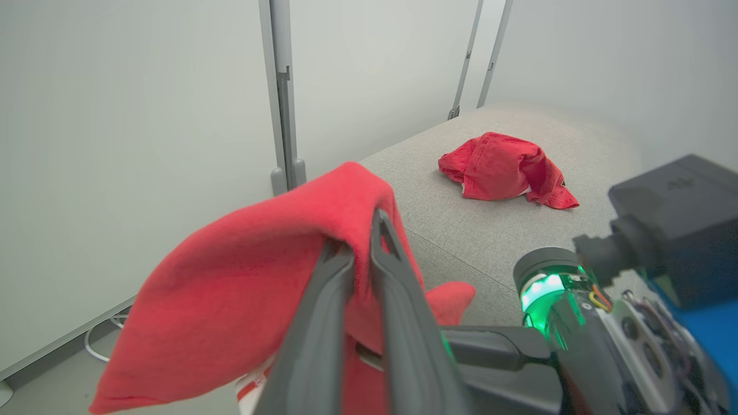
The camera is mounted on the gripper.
The scene depth at pixel (571,37) is 105.9 centimetres.
Of the two, pixel (85,168) and pixel (614,17), the farther is pixel (614,17).
The range from the camera to pixel (665,381) is 8.3 centimetres.
Between pixel (291,75) and pixel (607,63), the greater distance from the camera belongs to pixel (607,63).
Pixel (151,179) has a depth from the camera of 55.1 centimetres.
